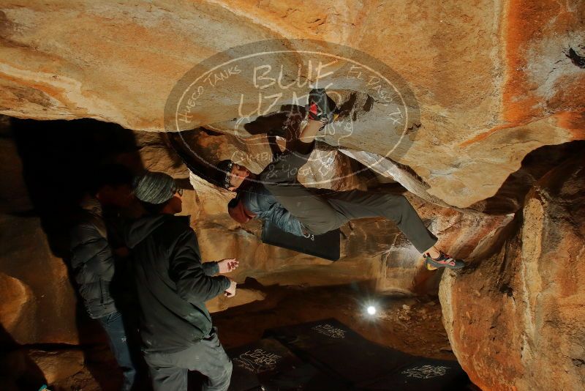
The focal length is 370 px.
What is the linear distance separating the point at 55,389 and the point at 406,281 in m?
4.94

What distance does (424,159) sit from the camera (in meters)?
3.38

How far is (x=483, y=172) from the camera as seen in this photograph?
330 centimetres

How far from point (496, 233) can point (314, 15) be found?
3099mm

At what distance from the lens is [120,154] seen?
4.42m

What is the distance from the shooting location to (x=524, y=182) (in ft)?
11.0

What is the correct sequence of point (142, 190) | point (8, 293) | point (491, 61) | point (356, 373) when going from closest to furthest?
point (491, 61)
point (142, 190)
point (8, 293)
point (356, 373)

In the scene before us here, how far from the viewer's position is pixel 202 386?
317 centimetres

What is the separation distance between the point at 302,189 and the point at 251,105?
791 millimetres

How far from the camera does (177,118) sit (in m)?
3.02

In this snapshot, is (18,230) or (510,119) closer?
(510,119)

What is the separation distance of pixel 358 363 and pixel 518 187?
2763 millimetres

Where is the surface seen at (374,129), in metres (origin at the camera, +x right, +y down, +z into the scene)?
(0.70, -0.57, 3.15)

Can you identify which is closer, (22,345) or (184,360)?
(184,360)

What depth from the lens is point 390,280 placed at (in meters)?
6.14

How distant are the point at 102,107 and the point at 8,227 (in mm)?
1948

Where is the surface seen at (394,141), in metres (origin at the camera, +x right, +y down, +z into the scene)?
(0.91, -0.48, 3.25)

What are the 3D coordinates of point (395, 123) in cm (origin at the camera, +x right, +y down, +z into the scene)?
(83, -58, 296)

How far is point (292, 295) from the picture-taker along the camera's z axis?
623 centimetres

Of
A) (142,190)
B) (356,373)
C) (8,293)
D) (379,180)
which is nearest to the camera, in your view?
(142,190)

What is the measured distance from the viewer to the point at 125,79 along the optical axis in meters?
2.50

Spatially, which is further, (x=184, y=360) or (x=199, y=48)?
(x=184, y=360)

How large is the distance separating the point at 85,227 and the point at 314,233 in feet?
6.23
